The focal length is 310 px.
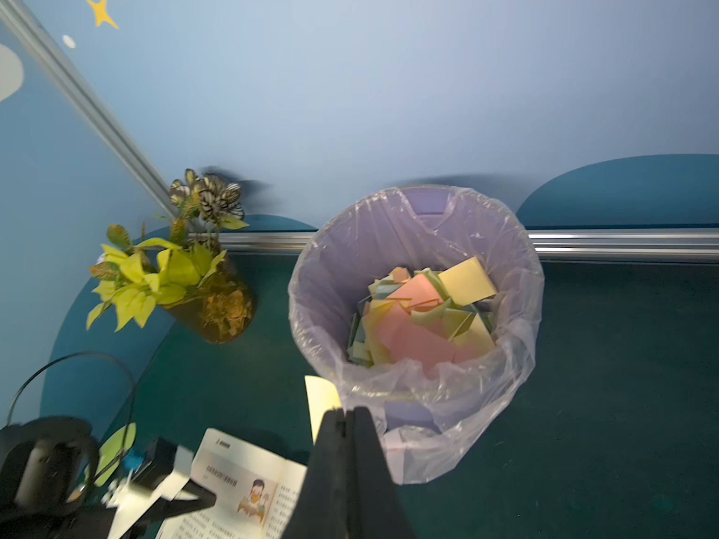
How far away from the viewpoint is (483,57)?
0.392 meters

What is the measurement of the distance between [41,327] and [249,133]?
0.529 metres

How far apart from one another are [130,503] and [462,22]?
61.3 cm

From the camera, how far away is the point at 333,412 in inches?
3.79

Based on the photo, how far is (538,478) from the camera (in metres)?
0.425

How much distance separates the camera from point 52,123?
1.769 feet

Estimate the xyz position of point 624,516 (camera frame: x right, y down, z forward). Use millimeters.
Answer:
(297, 259, 388)

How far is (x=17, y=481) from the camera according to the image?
0.862ft

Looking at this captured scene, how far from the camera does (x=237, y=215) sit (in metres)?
0.628

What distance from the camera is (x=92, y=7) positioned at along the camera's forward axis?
17.43 inches

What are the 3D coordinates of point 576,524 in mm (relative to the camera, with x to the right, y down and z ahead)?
(248, 274, 393)

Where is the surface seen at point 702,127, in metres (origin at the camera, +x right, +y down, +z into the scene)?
(0.414, -0.161, 0.404)

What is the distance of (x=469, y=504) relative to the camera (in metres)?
0.425

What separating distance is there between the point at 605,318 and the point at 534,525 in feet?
0.988

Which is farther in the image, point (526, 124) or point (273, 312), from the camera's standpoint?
point (273, 312)

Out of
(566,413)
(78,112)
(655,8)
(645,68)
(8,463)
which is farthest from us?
(78,112)

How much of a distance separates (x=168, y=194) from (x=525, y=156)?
759mm

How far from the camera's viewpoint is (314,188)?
24.15 inches

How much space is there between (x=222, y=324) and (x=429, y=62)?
577 mm

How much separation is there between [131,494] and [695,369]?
0.699m

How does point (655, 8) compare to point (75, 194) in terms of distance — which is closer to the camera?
point (655, 8)

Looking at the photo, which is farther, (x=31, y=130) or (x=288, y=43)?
(x=31, y=130)

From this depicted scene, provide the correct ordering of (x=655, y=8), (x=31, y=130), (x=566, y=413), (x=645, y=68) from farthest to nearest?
(x=31, y=130)
(x=566, y=413)
(x=645, y=68)
(x=655, y=8)
